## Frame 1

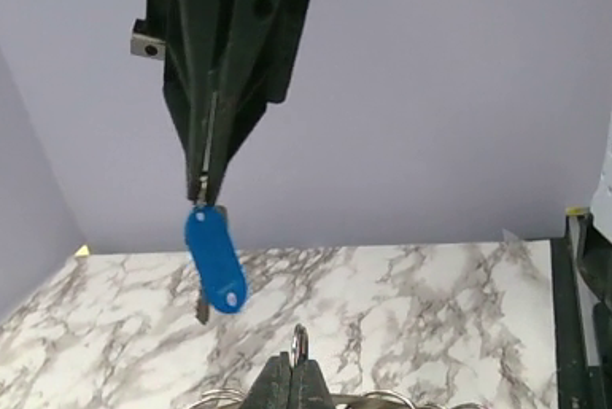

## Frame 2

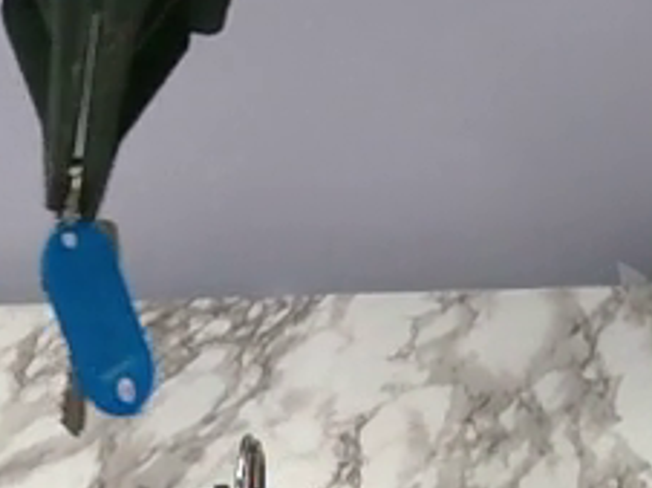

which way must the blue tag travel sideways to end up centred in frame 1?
right
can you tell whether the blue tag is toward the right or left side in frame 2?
left
